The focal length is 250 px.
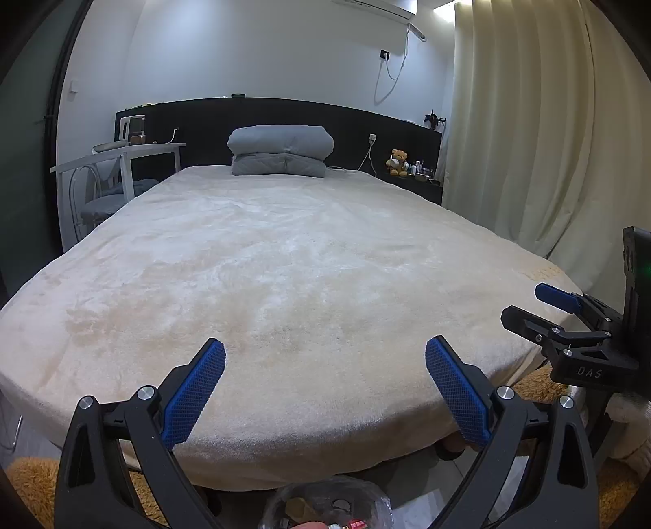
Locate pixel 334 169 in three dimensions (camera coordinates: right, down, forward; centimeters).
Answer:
(6.1, -85.1, 196.6)

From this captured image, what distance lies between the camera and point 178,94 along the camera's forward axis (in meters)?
1.391

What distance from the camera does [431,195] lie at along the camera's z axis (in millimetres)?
2085

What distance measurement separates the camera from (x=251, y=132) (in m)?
1.375

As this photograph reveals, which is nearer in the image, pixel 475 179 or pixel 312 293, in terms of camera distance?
pixel 312 293

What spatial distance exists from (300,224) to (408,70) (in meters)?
2.351

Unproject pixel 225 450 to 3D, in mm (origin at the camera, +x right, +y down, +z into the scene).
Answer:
(-93, 165, 175)

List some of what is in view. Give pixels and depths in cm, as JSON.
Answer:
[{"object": "bed", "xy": [284, 264], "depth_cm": 41.0}]

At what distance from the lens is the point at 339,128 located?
1.874m

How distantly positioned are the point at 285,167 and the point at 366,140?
0.924 m

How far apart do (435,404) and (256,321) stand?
9.29 inches

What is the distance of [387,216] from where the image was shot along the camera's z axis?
2.542 feet

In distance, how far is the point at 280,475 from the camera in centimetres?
21.3

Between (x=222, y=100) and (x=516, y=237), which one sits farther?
(x=222, y=100)

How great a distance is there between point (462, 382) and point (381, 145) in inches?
91.78

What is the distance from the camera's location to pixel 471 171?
168.4cm

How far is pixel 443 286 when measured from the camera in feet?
1.332

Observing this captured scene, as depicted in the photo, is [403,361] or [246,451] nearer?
[246,451]
